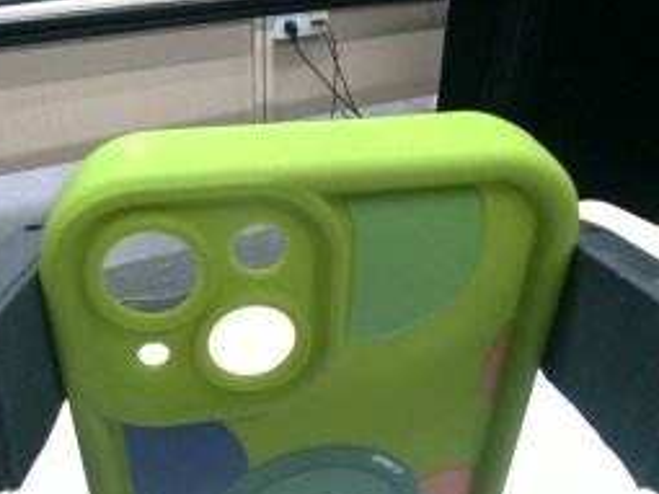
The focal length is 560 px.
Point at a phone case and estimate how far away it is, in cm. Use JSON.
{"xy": [396, 334], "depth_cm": 8.3}
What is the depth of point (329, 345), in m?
0.079
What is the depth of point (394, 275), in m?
0.079
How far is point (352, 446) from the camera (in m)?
0.090
